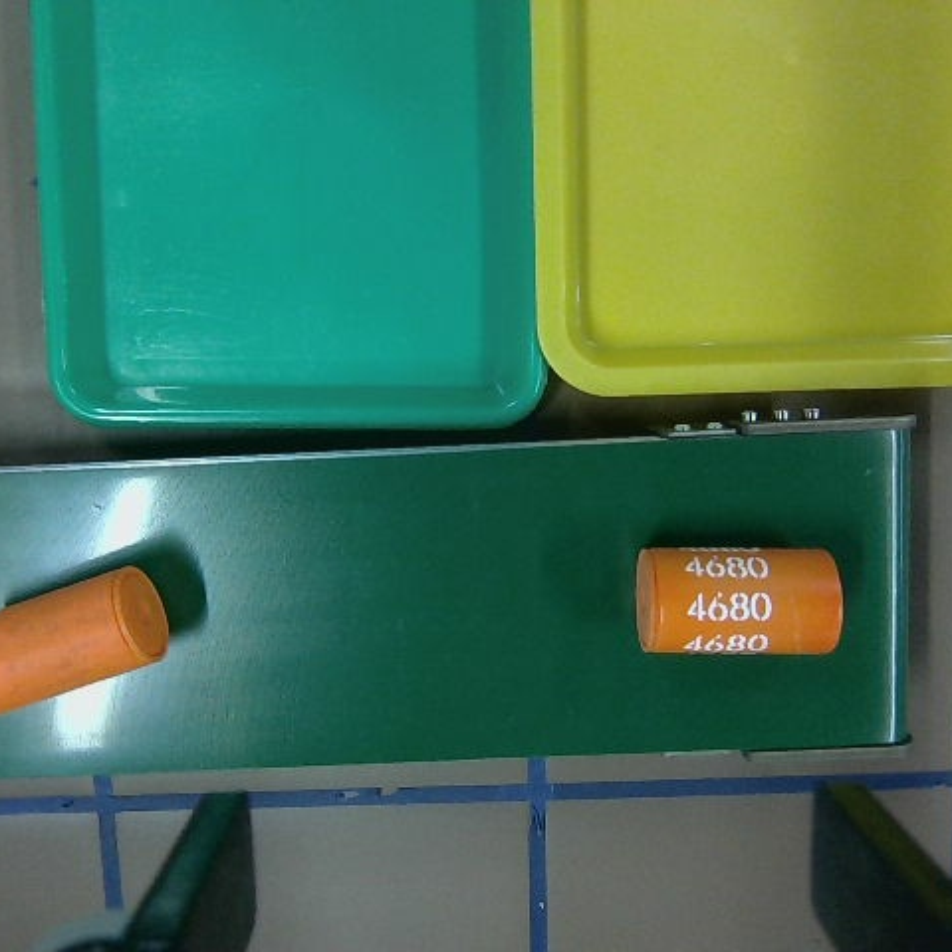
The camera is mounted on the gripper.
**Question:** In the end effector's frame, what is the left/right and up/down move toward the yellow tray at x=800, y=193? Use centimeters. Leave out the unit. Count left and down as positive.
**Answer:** [-16.4, -17.5]

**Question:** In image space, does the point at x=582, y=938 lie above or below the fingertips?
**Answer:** below

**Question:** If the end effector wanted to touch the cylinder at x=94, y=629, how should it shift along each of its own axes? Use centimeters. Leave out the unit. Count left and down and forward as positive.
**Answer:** [17.6, 3.4, 25.0]

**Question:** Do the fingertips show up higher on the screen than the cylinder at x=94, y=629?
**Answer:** no

